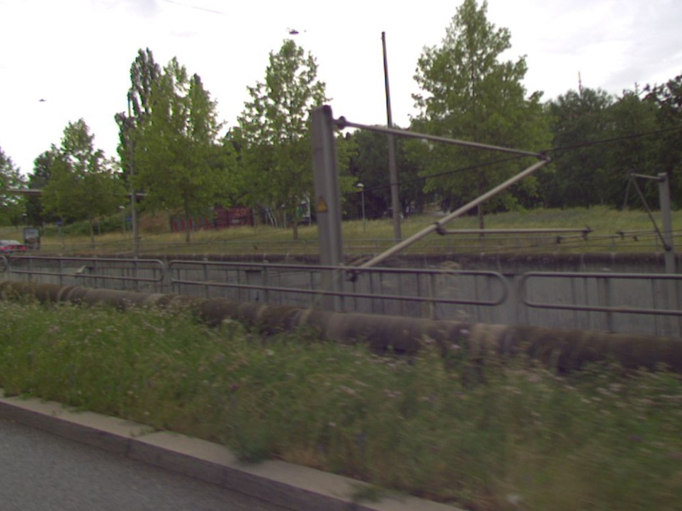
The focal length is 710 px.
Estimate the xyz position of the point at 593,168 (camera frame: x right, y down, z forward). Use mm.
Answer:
(22751, -7580, 61690)

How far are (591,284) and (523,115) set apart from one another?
1861 cm

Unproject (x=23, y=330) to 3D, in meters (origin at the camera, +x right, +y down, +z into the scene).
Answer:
(-3.53, 0.81, 8.26)

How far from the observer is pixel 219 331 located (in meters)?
7.90

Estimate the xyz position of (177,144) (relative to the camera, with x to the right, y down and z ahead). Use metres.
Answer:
(-11.73, -7.90, 52.03)

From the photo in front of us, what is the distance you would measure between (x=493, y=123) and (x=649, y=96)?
30.3m

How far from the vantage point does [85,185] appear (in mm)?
63668

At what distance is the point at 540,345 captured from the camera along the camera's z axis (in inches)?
747

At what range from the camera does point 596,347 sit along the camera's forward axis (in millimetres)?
18002

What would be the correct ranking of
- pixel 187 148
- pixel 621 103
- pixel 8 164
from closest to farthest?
1. pixel 187 148
2. pixel 621 103
3. pixel 8 164

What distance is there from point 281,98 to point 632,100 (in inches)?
1323

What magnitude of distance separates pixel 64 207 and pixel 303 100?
1124 inches

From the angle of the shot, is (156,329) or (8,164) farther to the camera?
(8,164)

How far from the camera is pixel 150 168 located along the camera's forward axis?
168 feet

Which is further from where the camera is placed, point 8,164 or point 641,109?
point 8,164

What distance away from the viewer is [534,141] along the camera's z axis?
33.1 metres

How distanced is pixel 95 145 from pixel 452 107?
4092cm

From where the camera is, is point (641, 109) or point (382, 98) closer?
point (382, 98)

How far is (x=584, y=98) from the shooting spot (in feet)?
208

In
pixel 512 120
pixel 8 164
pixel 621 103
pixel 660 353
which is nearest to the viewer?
pixel 660 353

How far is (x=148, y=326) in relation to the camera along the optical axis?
808 centimetres

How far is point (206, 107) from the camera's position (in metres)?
56.2

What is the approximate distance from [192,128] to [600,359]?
42.3m
